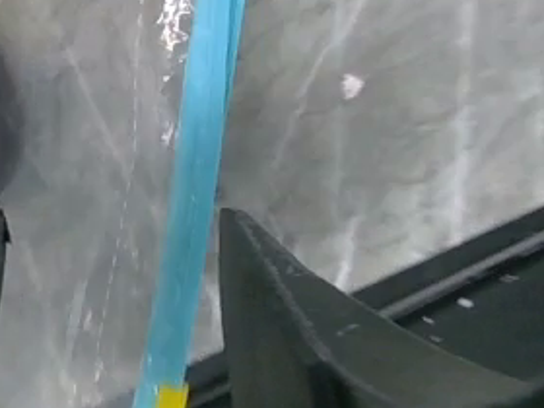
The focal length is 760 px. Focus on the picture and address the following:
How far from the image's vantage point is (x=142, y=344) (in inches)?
10.65

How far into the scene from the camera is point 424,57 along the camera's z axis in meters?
0.294

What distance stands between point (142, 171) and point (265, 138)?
46mm

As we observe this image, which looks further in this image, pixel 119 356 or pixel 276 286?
pixel 119 356

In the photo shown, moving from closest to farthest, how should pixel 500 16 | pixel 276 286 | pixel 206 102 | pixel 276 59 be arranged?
pixel 276 286 < pixel 206 102 < pixel 276 59 < pixel 500 16

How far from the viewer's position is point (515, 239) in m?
0.320

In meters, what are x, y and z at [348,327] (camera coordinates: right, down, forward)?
(0.009, 0.014, 0.094)

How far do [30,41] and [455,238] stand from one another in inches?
6.96

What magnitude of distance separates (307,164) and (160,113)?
2.29 inches

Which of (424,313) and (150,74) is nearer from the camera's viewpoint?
(150,74)

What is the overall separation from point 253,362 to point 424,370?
0.113 feet

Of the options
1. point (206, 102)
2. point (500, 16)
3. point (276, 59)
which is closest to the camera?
point (206, 102)

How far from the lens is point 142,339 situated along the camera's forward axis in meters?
0.270

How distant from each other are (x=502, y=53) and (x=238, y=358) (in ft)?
0.715

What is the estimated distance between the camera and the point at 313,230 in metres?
0.288

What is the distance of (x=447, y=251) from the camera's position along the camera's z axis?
0.309 meters

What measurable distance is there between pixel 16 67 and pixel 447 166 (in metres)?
0.166

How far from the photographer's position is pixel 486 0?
11.84 inches

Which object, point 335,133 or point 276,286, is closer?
point 276,286

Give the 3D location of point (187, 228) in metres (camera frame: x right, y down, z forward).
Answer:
(-0.025, 0.007, 0.224)

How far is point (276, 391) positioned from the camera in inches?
3.60

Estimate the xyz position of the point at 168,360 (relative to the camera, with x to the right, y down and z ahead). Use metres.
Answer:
(-0.031, 0.047, 0.230)

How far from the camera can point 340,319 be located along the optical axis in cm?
9.7
